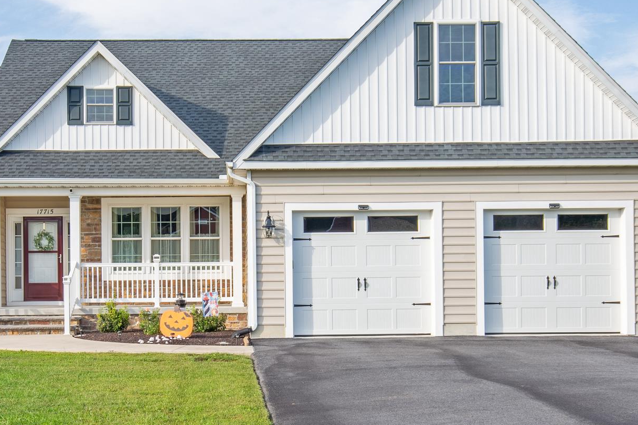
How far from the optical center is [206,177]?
1672cm

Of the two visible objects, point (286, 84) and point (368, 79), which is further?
point (286, 84)

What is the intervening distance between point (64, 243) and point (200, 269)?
3.70 meters

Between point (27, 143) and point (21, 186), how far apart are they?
1.32 metres

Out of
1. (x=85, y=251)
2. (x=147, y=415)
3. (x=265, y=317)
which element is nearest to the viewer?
(x=147, y=415)

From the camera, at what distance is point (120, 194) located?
54.8ft

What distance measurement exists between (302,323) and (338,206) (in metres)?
2.22

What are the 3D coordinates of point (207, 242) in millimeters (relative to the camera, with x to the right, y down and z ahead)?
(-2445, 664, 17827)

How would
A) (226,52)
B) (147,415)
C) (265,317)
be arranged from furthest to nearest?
(226,52), (265,317), (147,415)

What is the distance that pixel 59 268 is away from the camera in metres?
18.3

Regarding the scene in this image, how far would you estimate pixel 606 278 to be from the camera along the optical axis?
1538 centimetres

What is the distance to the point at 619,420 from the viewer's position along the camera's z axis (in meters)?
7.64

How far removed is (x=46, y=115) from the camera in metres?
17.4

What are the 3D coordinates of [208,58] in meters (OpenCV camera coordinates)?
(-2.86, -3.95, 21.16)

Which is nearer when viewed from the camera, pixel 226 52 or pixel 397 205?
pixel 397 205

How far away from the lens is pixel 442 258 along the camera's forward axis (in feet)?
49.0

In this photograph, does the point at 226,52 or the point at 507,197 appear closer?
the point at 507,197

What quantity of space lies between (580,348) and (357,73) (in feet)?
20.3

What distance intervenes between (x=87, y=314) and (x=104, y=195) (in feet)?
8.12

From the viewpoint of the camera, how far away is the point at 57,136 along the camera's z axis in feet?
57.1

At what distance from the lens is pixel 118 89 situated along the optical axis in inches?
696

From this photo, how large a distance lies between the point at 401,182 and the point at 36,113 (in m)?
8.00

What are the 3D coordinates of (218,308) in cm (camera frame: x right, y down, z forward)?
(-196, 188, 1585)
